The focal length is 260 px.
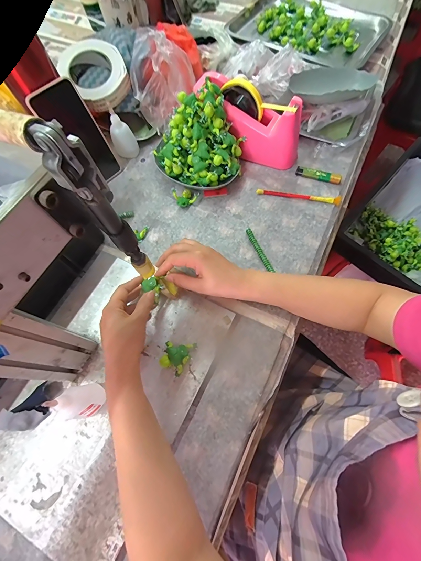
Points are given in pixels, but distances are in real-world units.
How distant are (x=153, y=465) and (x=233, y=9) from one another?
1.03 metres

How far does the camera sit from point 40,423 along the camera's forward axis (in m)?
0.35

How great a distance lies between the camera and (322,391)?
18.05 inches

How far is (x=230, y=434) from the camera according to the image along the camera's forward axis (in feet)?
1.12

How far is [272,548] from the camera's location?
342 millimetres

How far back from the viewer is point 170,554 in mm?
224

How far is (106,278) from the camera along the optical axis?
0.42 metres

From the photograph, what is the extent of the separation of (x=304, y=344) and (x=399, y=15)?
0.86 metres

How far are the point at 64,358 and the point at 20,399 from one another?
10.7cm

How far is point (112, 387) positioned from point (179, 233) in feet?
0.90

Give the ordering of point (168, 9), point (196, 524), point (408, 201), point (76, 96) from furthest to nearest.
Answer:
point (408, 201) → point (168, 9) → point (76, 96) → point (196, 524)

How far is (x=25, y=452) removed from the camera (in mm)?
336

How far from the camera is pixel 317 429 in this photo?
306mm

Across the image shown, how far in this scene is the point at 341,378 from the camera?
0.47 metres

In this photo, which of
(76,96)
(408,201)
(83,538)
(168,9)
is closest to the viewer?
(83,538)

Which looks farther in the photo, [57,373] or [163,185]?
[163,185]

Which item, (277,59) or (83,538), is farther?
(277,59)

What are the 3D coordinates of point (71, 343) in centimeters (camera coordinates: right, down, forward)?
(-17.3, 7.8, 32.6)

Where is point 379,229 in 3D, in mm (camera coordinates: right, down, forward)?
(454, -136, 706)

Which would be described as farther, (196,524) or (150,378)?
(150,378)

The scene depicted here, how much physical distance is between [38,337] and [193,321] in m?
0.19

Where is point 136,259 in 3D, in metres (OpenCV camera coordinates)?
(-0.084, -0.024, 0.299)

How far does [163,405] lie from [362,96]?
0.65 m
